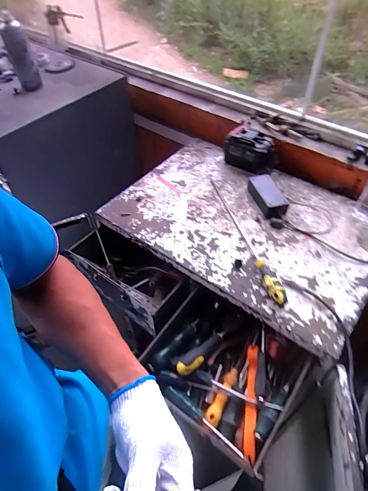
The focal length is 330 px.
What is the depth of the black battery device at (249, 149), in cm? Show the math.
Edges: (223, 149), (274, 149)
True size parallel to the image plane ≈ 13.5 cm
Size in the image = 274 − 223 = 51 px
Distance from the camera = focal length × true size ÷ size in the image = 330 × 13.5 ÷ 51 = 87.4 cm
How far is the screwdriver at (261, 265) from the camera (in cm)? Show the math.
Edges: (210, 182), (287, 298)
True size parallel to the image plane ≈ 30.5 cm
Size in the image = √((287 − 210)² + (298 − 182)²) = 139 px
Distance from the camera = focal length × true size ÷ size in the image = 330 × 30.5 ÷ 139 = 72.4 cm
